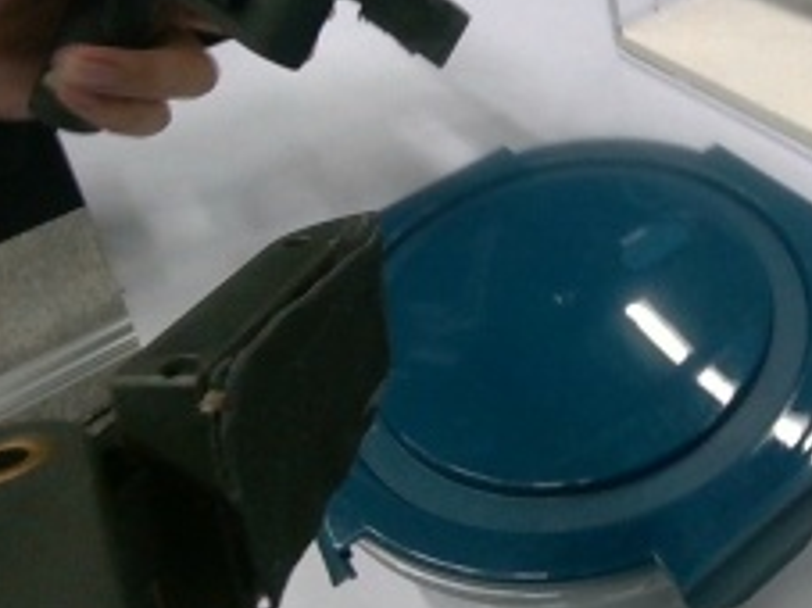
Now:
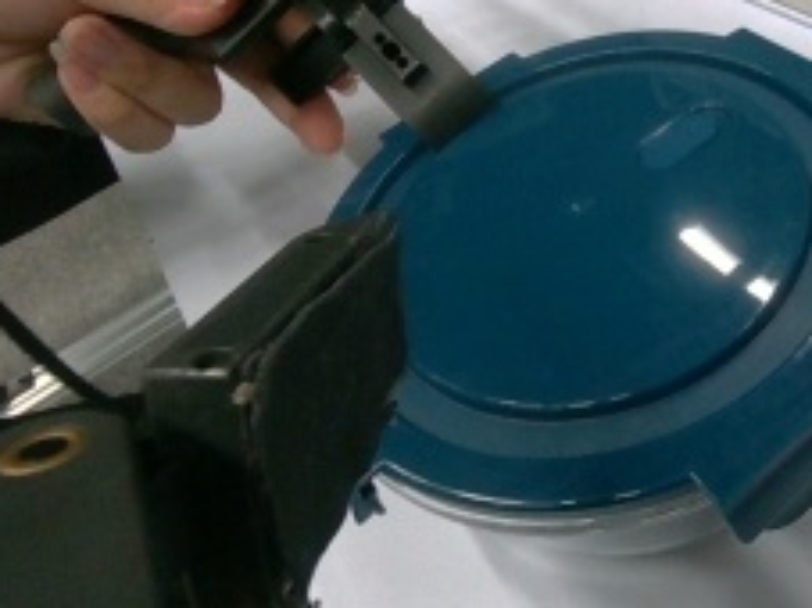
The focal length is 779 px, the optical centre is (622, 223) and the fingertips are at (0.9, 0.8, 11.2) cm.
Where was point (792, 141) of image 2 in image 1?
[757, 253]
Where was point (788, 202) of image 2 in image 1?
[751, 309]
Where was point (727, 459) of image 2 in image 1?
[687, 541]
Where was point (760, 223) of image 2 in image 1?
[724, 327]
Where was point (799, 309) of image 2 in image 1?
[756, 409]
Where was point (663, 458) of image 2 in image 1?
[624, 539]
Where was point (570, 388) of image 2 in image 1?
[543, 466]
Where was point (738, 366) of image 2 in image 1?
[699, 458]
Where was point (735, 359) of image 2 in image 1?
[696, 451]
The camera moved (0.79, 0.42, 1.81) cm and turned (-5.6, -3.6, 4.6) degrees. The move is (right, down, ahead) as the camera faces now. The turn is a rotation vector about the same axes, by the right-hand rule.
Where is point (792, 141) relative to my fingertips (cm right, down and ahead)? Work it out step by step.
Same point in image 1: (757, 253)
Lens distortion: small
With the camera's turn undone = (757, 253) rotated by (5.6, 3.6, -4.6) degrees = (807, 164)
Shift in y = 164 - 141 = 23 px
Pixels from centre = 164 - 223 = -59 px
Depth = (focal length * move down - pixels from centre * move ahead) / shift = (779 * 0.42 - (-59) * 1.81) / 23 = (327.18 - (-106.79)) / 23 = 433.97 / 23 = 18.9 cm
Right of the camera = (x - centre x) * depth / focal length = (792 - 622) * 18.9 / 779 = 4.1 cm
Down from the camera = (y - centre y) * depth / focal length = (141 - 223) * 18.9 / 779 = -2.0 cm
From the fingertips = (right, down, depth) - fingertips = (4.1, -2.0, 18.9) - (0.9, 0.8, 11.2) = (3.2, -2.8, 7.7) cm
Between the fingers? no
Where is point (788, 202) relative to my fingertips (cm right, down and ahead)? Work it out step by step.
Same point in image 1: (751, 309)
Lens distortion: small
With the camera's turn undone = (751, 309) rotated by (5.6, 3.6, -4.6) degrees = (805, 221)
Shift in y = 221 - 202 = 19 px
Pixels from centre = 221 - 223 = -2 px
Depth = (focal length * move down - pixels from centre * move ahead) / shift = (779 * 0.42 - (-2) * 1.81) / 19 = (327.18 - (-3.62)) / 19 = 330.8 / 19 = 17.4 cm
Right of the camera = (x - centre x) * depth / focal length = (788 - 622) * 17.4 / 779 = 3.7 cm
Down from the camera = (y - centre y) * depth / focal length = (202 - 223) * 17.4 / 779 = -0.5 cm
From the fingertips = (right, down, depth) - fingertips = (3.7, -0.5, 17.4) - (0.9, 0.8, 11.2) = (2.8, -1.3, 6.2) cm
Between the fingers? no
